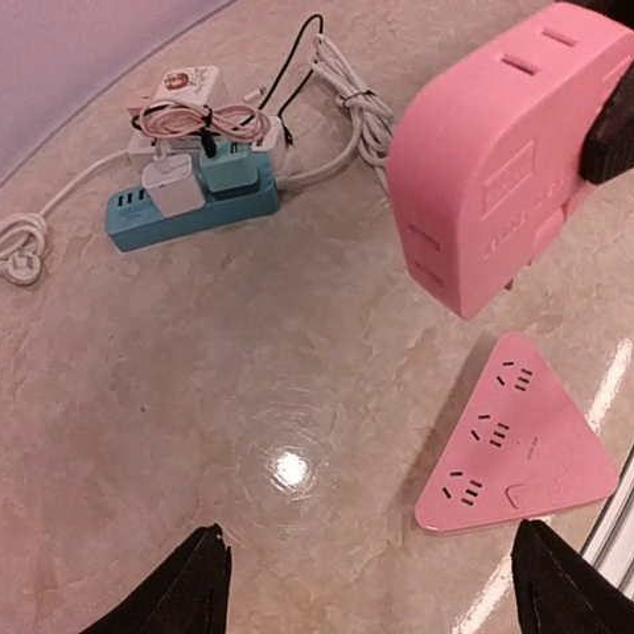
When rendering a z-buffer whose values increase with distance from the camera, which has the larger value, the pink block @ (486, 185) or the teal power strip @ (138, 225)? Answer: the teal power strip
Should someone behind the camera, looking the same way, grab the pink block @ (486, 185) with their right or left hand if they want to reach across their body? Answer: left
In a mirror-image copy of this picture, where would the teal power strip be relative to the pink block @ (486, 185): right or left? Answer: right
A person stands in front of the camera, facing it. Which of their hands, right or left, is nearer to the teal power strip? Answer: right
